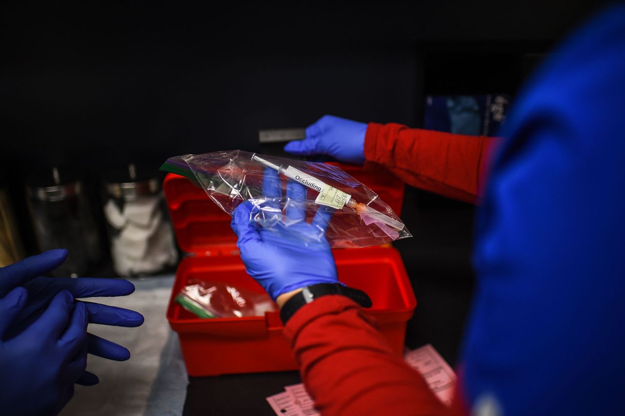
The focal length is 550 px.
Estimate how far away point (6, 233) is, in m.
0.825
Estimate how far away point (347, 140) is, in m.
0.762
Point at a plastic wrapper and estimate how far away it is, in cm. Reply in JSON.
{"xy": [284, 199], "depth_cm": 65.1}
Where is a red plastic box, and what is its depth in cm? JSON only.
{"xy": [230, 269], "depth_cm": 79.6}
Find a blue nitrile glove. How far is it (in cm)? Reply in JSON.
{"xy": [284, 242], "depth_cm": 61.6}
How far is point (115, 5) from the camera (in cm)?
77.1
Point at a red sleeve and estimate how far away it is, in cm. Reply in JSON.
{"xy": [432, 158], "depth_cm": 72.8}
